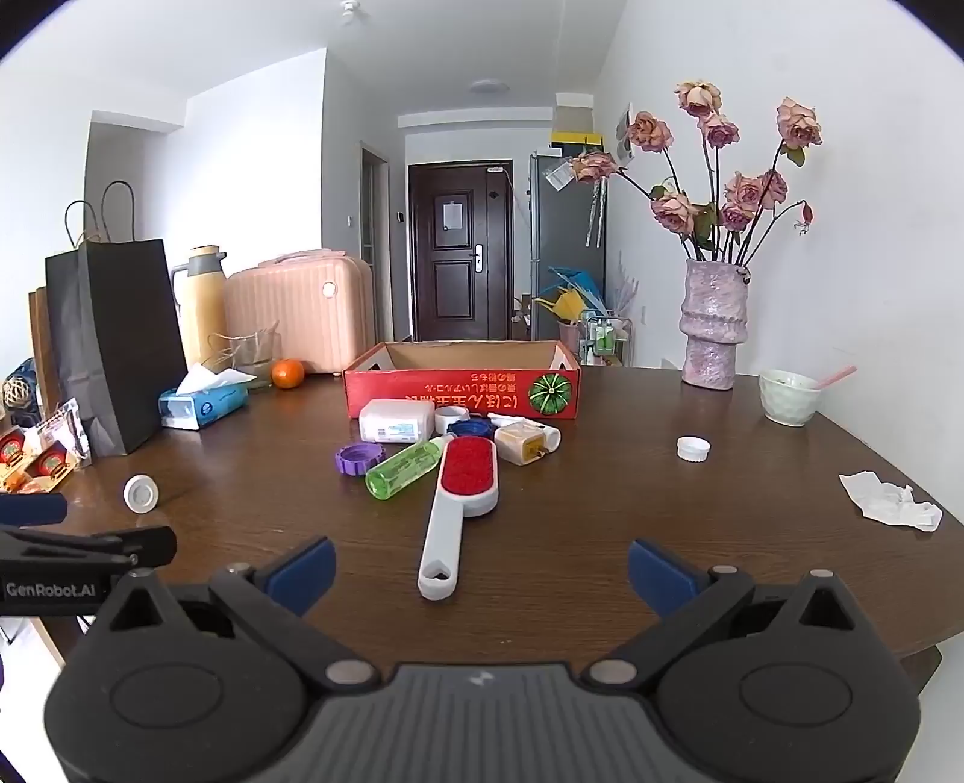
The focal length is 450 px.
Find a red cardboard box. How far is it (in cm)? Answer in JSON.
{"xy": [513, 379], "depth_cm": 59.6}
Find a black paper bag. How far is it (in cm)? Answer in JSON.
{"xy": [115, 338], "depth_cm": 48.5}
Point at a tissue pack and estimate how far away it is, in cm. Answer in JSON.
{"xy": [196, 409], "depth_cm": 58.8}
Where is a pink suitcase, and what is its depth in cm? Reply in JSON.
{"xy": [319, 300], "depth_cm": 79.4}
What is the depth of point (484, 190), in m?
4.477
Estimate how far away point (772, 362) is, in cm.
84.4
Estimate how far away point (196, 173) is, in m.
2.569
